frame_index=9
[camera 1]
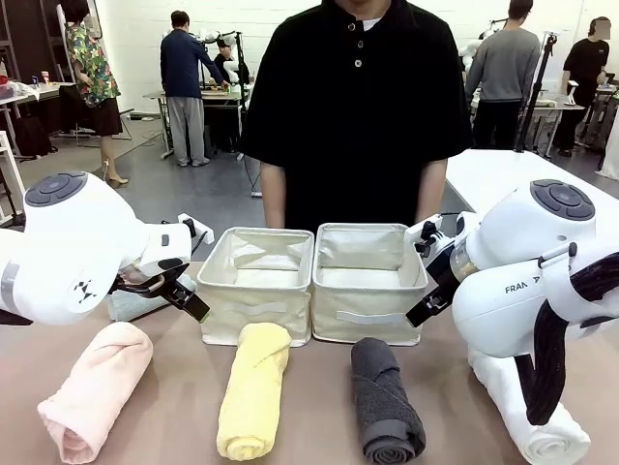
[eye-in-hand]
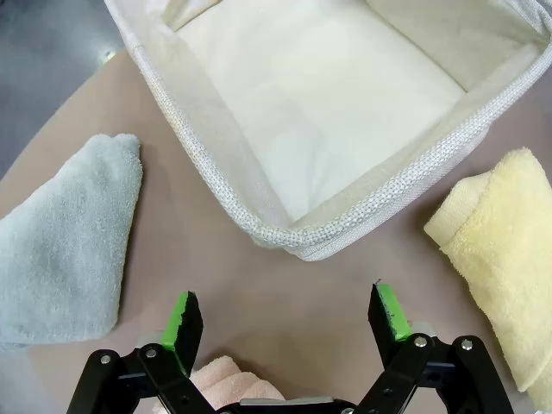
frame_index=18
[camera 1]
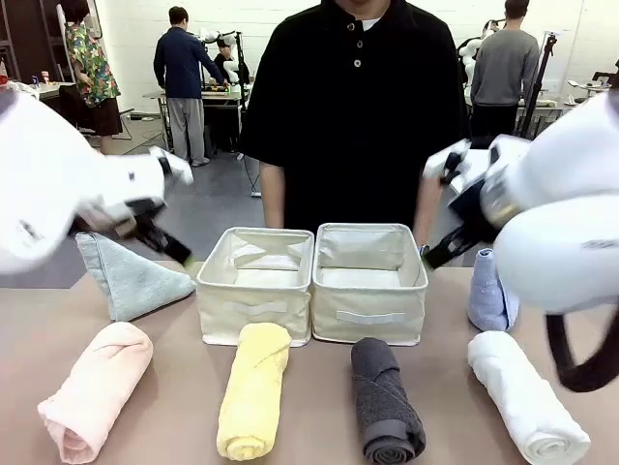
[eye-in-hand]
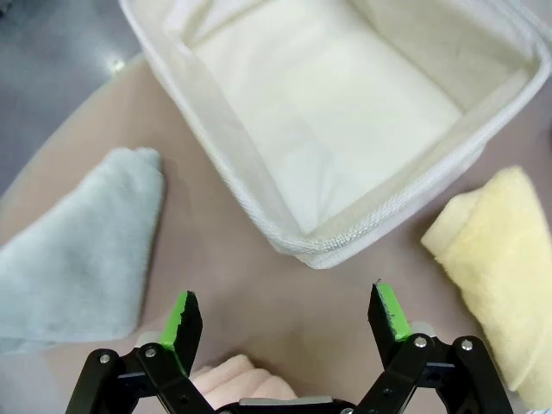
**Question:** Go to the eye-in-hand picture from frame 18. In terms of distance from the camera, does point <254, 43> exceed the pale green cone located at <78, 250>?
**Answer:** yes

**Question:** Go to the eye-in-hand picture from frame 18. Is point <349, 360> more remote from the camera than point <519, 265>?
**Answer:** yes

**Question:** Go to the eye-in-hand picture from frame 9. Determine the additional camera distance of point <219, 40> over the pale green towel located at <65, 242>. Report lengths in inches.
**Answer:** 2.7

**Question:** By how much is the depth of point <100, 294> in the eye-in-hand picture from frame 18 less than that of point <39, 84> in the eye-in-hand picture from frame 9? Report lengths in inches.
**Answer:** 49.2

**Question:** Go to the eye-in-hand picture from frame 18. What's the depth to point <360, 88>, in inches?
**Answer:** 10.7

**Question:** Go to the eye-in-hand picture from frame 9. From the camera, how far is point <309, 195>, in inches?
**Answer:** 9.4

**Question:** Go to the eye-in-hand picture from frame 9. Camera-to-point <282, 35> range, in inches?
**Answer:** 10.2

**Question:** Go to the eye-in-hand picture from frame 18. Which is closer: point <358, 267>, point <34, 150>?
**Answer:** point <358, 267>

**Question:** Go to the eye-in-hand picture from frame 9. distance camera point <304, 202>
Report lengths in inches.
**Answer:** 9.4

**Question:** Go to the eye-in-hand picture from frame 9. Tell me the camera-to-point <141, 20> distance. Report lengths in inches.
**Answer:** 7.6

